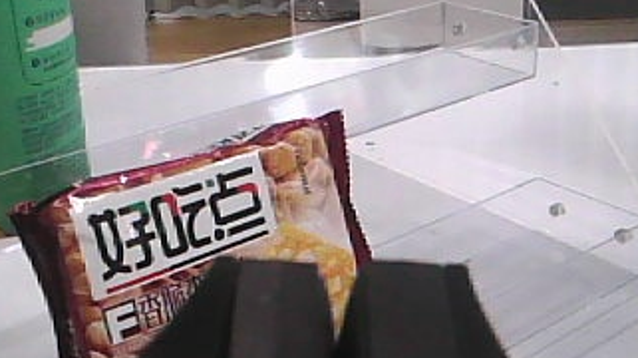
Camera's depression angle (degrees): 24 degrees
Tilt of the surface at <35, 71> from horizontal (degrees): 90 degrees
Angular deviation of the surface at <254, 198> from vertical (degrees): 19 degrees
